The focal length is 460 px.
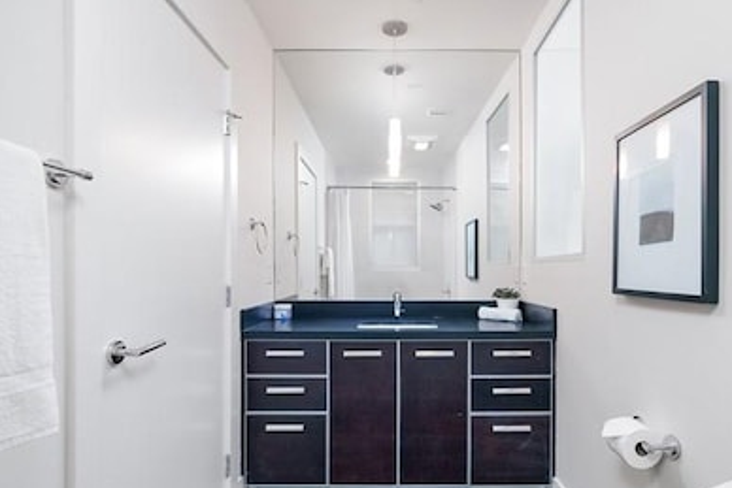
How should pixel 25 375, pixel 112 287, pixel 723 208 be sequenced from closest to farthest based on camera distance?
pixel 25 375
pixel 723 208
pixel 112 287

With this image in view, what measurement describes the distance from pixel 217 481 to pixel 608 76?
7.40 feet

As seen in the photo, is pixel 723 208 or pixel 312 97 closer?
pixel 723 208

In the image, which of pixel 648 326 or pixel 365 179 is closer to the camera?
pixel 648 326

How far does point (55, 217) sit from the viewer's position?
1131mm

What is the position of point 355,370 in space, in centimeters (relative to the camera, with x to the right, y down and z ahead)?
(-4, 64, 225)

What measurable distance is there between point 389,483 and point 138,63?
201cm

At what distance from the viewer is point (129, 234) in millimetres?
1377

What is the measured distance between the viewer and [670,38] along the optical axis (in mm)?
1283

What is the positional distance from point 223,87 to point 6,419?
1.65m

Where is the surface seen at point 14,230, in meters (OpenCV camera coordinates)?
(-0.59, -0.01, 0.85)

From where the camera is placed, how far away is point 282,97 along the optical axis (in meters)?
2.96

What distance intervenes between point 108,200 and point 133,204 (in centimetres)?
11

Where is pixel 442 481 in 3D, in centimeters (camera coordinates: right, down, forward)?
(39, 120, 215)

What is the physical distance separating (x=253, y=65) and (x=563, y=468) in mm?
2527

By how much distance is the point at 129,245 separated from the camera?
4.51 ft

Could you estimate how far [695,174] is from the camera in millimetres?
1092

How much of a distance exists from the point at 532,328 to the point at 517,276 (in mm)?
508

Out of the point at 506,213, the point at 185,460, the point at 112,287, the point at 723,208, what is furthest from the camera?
the point at 506,213

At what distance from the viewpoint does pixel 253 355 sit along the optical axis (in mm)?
2267

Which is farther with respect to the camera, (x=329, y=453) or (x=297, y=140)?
(x=297, y=140)

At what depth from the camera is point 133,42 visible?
146 cm

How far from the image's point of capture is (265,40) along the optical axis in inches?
110
